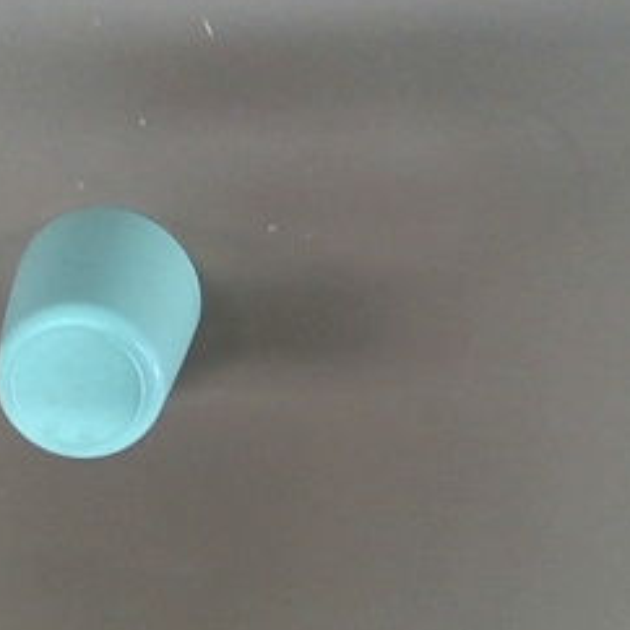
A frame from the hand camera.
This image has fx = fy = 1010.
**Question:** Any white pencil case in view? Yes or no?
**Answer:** No

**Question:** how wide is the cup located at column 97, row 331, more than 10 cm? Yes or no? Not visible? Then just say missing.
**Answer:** No

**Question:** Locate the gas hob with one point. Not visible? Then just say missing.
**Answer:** missing

